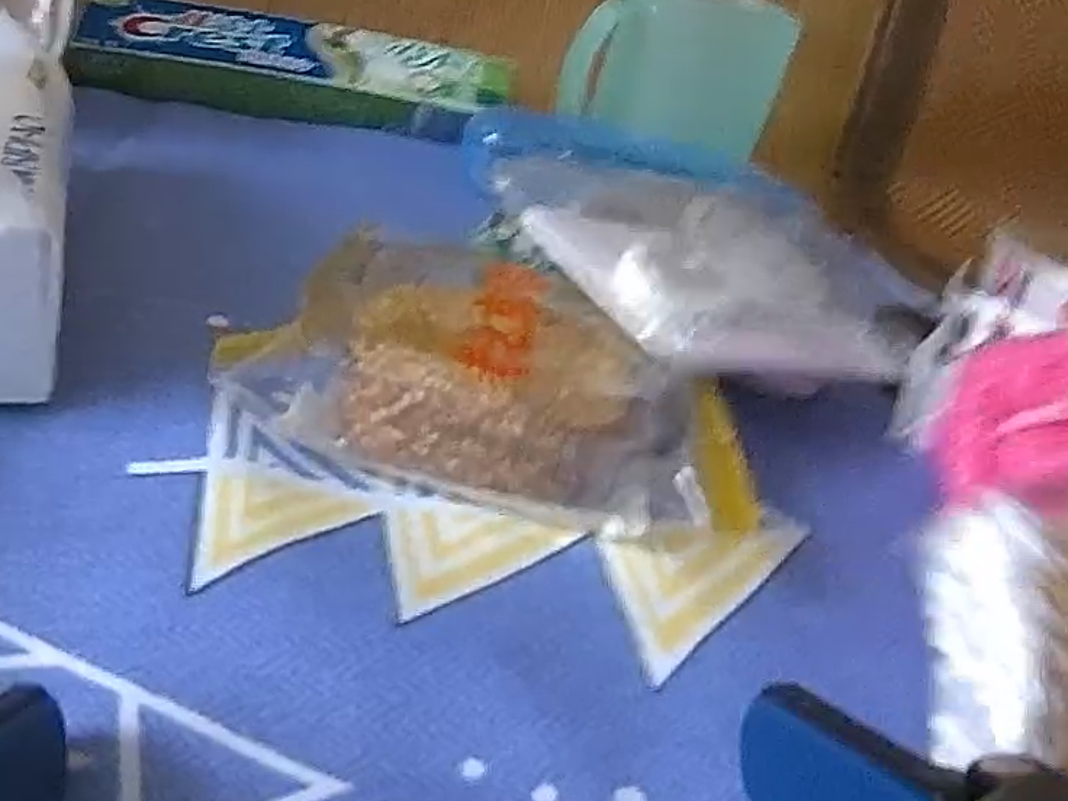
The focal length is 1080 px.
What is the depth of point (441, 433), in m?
0.22
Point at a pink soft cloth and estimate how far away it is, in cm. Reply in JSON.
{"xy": [1041, 421], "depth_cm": 21.7}
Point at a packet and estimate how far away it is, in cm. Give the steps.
Pixel: (467, 375)
Edge pixels: (295, 321), (743, 461)
Size in pixels = √((743 − 295)² + (461 − 321)²) = 469 px
Real size ≈ 9.6 cm
Depth = focal length × real size ÷ size in pixels = 1080 × 9.6 ÷ 469 = 22.1 cm
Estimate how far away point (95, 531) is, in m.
0.19
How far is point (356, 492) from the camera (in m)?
0.22
